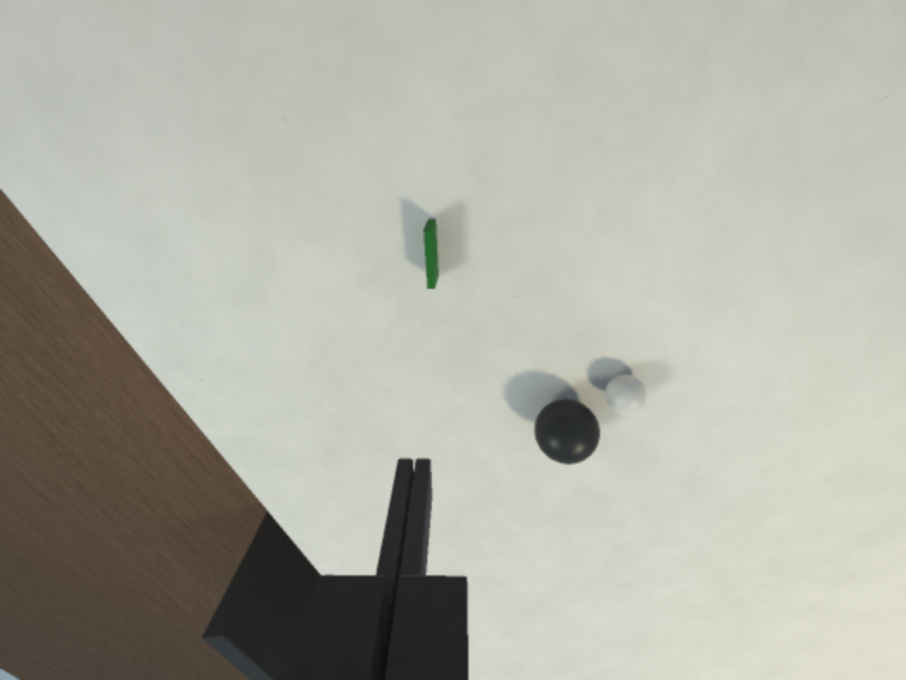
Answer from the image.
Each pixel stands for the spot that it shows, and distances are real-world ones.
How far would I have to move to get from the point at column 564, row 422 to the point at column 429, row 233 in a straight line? 22 centimeters
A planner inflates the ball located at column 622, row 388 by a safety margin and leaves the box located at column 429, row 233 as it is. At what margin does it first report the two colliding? 20 centimeters
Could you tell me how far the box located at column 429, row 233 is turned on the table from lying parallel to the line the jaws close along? 89 degrees
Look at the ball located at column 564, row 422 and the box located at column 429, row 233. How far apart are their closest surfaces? 17 centimeters
